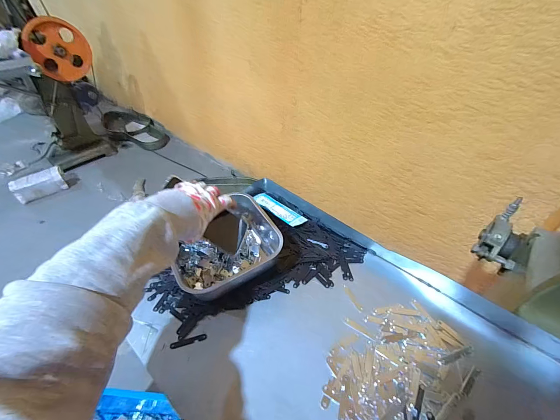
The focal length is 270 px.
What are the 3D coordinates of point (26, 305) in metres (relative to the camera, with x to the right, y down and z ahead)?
(-0.191, 0.073, 0.205)

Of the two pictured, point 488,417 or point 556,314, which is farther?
point 556,314

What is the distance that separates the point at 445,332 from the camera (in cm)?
41.8

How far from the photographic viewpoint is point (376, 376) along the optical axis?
36.8 centimetres

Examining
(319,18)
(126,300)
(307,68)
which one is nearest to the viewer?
(126,300)

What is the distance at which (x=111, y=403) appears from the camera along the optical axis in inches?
33.01

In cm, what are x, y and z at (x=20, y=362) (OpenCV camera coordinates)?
(-17.7, 10.4, 18.5)

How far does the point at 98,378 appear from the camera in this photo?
231 mm

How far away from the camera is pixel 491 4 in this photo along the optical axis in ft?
2.504

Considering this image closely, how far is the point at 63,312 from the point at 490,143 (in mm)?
1189

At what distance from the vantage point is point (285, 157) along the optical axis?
5.415 ft

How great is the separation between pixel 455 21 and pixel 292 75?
69.7 centimetres

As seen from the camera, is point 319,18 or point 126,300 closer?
point 126,300

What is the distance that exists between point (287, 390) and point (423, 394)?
176 mm

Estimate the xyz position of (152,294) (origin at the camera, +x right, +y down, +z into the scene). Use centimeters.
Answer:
(-21.6, 14.4, 46.1)

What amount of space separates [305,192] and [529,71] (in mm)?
1108

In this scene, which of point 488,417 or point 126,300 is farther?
point 488,417

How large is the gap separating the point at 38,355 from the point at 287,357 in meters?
0.287

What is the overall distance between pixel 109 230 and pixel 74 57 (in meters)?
2.269

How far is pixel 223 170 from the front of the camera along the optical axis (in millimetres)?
2061

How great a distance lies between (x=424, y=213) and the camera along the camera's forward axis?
123.3cm

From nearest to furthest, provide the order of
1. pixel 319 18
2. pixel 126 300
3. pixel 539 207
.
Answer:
pixel 126 300
pixel 539 207
pixel 319 18

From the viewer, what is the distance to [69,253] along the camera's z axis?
0.250m
